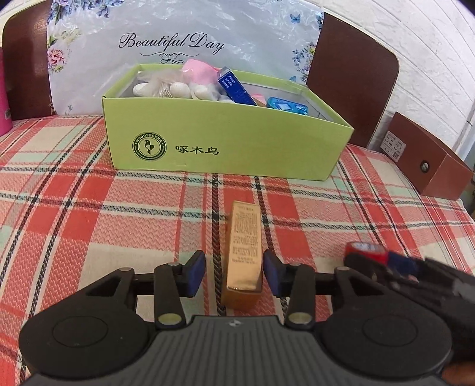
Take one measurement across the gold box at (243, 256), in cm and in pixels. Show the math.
Actual span ≈ 7.8 cm
Edges: (240, 309), (248, 202)
Span in the image = √((248 - 240)² + (309 - 202)²) = 107 px
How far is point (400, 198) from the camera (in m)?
0.307
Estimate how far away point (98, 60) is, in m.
0.263
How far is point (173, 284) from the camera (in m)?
0.083
